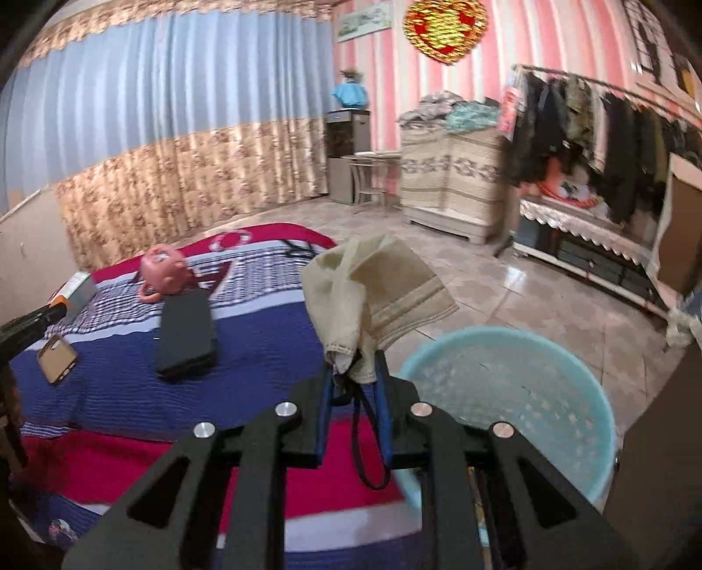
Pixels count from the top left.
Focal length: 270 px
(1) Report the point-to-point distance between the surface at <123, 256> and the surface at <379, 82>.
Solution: roughly 2.92 m
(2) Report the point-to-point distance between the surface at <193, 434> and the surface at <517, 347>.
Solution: roughly 0.33 m
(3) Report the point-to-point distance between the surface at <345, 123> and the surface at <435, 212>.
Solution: roughly 1.37 m
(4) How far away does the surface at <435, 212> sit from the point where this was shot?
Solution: 1.85 m, roughly.
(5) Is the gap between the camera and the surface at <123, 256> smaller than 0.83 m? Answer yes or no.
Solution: no
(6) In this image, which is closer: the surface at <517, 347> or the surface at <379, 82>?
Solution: The surface at <517, 347> is closer to the camera.
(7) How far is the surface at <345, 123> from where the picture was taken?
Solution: Around 2.34 m.
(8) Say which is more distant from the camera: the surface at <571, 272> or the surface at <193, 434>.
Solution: The surface at <571, 272> is more distant.
